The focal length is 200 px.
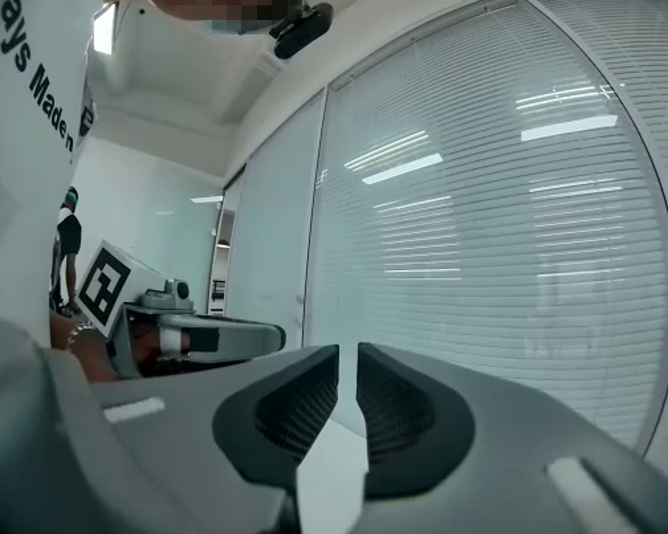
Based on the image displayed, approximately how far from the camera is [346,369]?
677 millimetres

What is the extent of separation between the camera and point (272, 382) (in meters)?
0.070

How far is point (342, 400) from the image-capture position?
63.9 centimetres

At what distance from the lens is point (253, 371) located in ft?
0.253

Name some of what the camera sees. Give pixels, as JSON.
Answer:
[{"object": "blinds", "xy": [528, 247]}]
